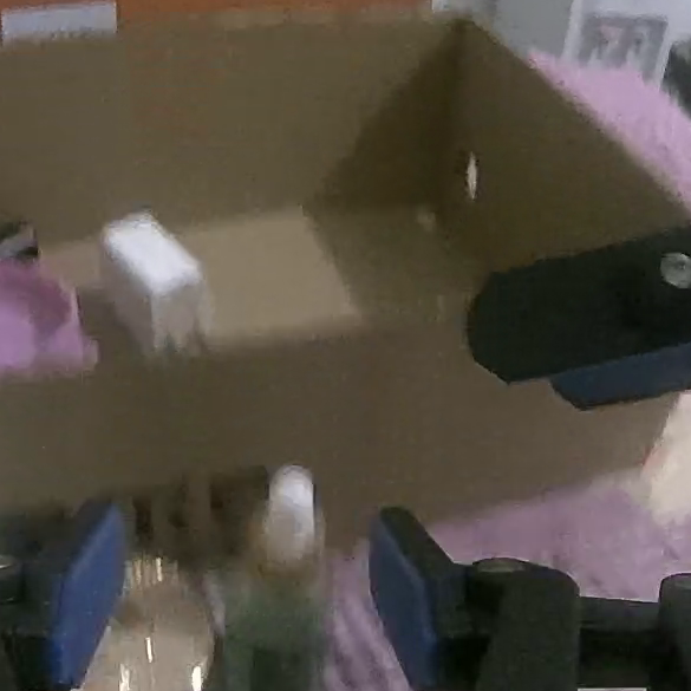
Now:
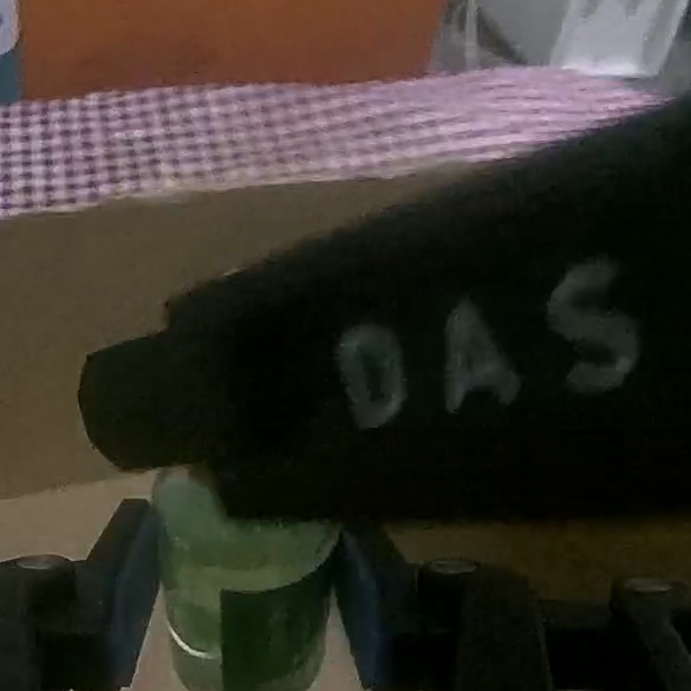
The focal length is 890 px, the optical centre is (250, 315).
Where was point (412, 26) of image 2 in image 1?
hidden
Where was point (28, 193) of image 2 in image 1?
hidden
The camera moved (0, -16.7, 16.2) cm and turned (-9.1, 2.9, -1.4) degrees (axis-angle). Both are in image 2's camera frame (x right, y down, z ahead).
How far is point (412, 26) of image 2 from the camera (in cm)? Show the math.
Same point in image 1: hidden, so can't triangulate
Depth ≈ 58.1 cm
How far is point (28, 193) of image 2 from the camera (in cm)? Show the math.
Same point in image 1: hidden, so can't triangulate
Depth ≈ 36.1 cm
